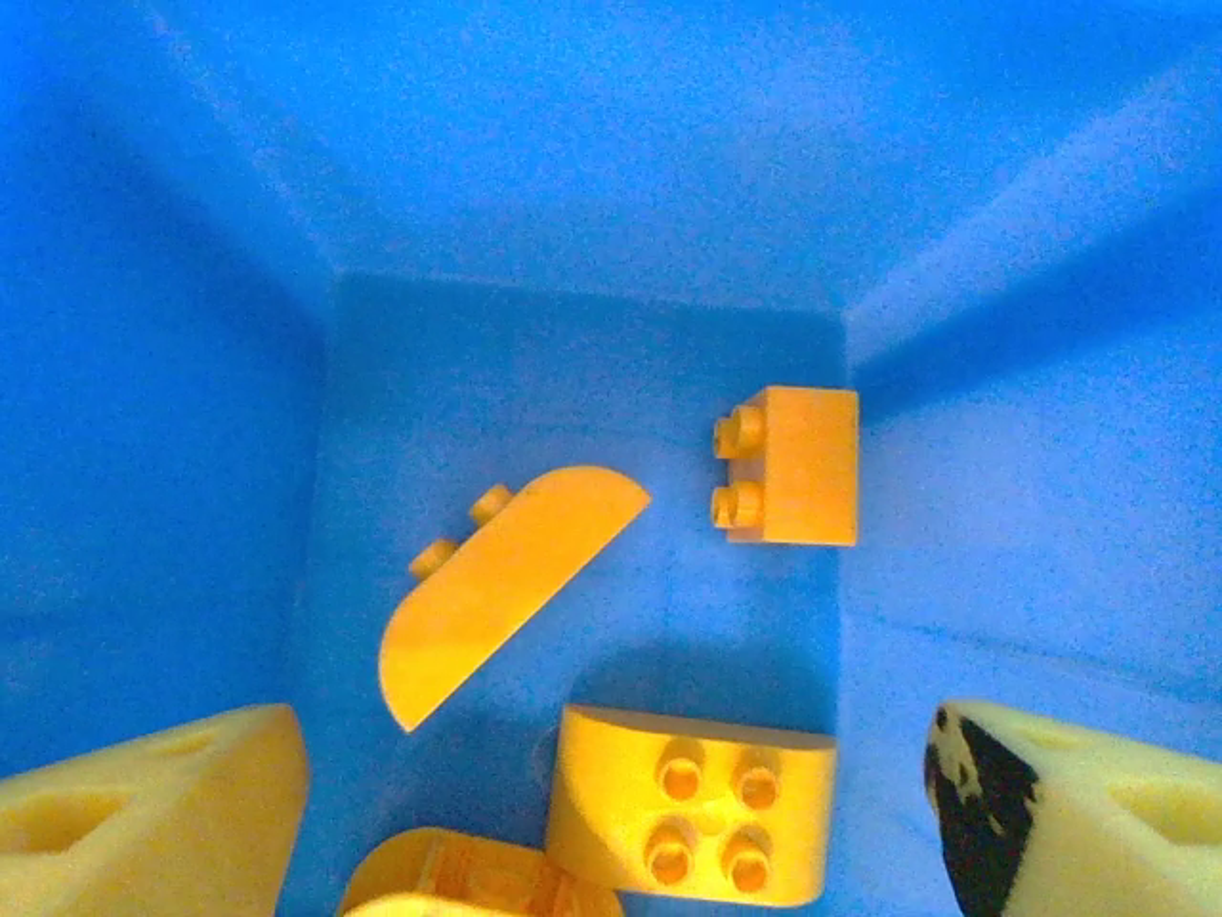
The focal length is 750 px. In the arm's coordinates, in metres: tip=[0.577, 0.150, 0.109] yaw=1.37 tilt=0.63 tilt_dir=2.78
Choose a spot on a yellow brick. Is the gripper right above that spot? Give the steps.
Yellow brick: pixel (676, 807)
Spot straight below the gripper: (573, 670)
Offset right in the image ≈ 0.020 m
Offset up in the image ≈ -0.026 m
Image right, in the arm's axes = (cos(yaw), sin(yaw)) = (cos(1.37), sin(1.37)) = (0.199, 0.980)
Image up, in the arm's axes = (-sin(yaw), cos(yaw)) = (-0.980, 0.199)
Move = offset right × image right + offset up × image up = 0.020 × (0.199, 0.980) + (-0.026) × (-0.980, 0.199) = (0.029, 0.014) m
New position = tip + move = (0.577, 0.150) + (0.029, 0.014) = (0.606, 0.164) m
Distance to move = √(0.029² + 0.014²) = 0.032 m
Lined up (within 0.02 m)? 0.032 ≥ 0.02, so no
